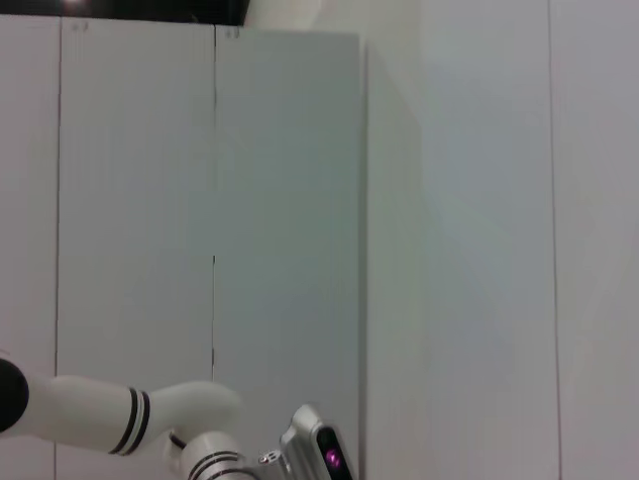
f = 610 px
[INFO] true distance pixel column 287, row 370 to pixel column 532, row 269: 0.9m.
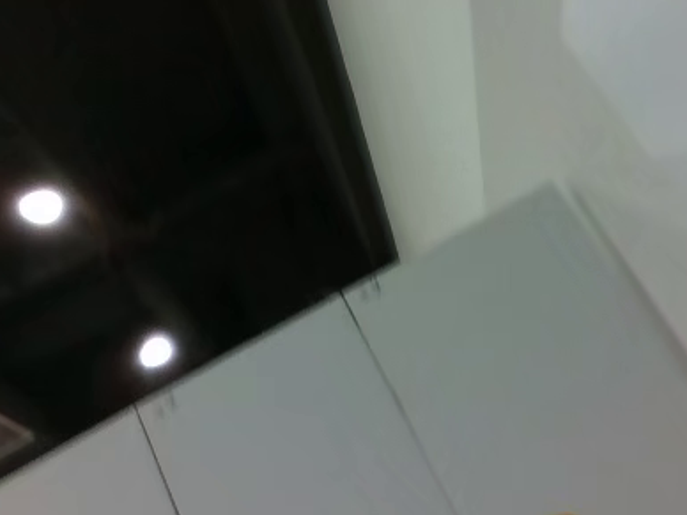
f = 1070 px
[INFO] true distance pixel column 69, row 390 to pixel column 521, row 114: 4.1m.
